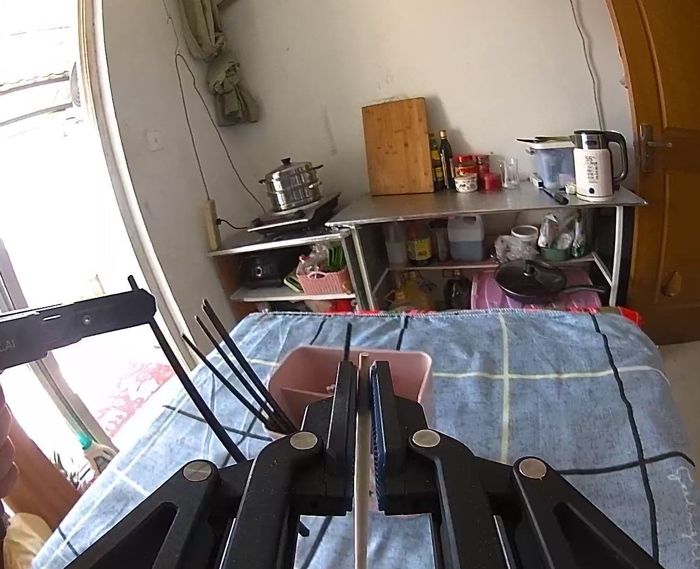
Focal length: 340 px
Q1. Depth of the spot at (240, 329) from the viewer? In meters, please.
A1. Roughly 0.712 meters from the viewpoint.

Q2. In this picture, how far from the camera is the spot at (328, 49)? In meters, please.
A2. It's about 1.392 meters away.

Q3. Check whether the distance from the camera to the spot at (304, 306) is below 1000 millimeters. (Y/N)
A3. N

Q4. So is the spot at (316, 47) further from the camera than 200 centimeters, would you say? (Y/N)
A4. N

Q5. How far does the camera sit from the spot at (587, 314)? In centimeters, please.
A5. It's roughly 45.4 centimeters from the lens.

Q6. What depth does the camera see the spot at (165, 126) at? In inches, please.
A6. I'd estimate 49.7 inches.

